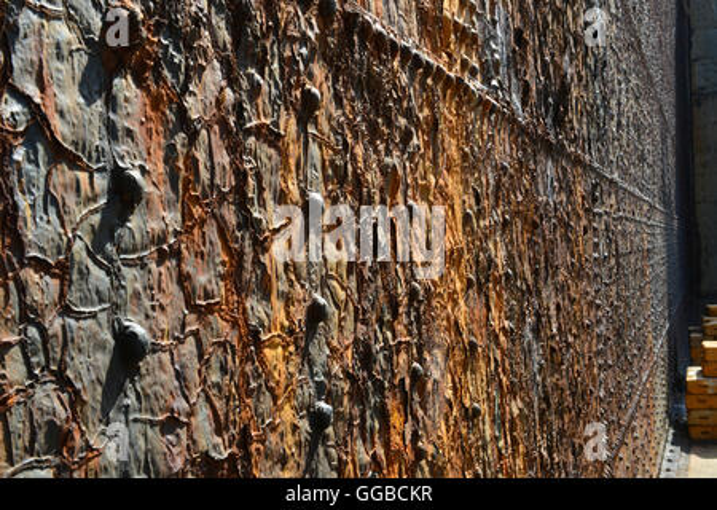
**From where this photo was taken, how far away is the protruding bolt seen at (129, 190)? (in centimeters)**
~99.2 centimeters.

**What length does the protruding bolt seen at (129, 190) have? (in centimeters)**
~3.3 centimeters.

